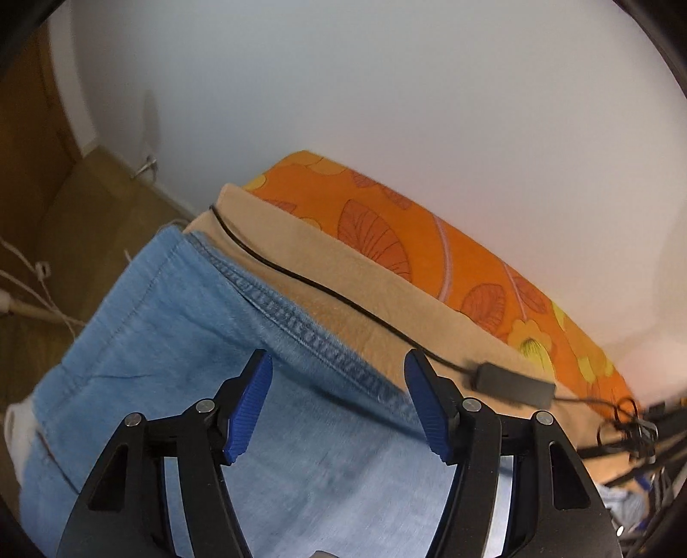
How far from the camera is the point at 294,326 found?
15.0 cm

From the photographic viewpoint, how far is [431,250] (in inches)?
8.42

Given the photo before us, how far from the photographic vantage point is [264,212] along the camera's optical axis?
0.20m

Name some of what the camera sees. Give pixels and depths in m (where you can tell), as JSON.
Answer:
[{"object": "adapter", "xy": [511, 382], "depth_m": 0.152}, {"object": "tan blanket", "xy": [344, 275], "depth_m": 0.186}, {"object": "wooden floor", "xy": [85, 205]}, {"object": "orange flowered sheet", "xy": [429, 240], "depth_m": 0.219}]

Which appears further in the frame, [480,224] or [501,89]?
[480,224]

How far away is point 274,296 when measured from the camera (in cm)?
15.9

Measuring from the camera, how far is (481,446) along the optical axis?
0.05 metres

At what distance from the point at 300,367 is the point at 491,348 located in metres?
0.14

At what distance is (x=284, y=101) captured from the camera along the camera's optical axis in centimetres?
24.1

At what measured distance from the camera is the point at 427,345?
17.0cm

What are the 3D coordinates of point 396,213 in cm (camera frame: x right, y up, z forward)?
(5.3, 6.4, 22.9)

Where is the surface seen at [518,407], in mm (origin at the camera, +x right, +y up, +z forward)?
(140, -95, 154)

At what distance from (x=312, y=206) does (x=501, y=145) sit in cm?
16.9

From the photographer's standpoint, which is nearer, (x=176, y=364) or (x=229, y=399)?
(x=229, y=399)

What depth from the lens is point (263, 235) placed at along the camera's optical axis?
19.3cm

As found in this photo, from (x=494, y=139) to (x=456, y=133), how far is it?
0.108 feet

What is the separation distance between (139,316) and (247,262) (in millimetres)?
92

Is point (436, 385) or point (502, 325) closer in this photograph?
point (436, 385)
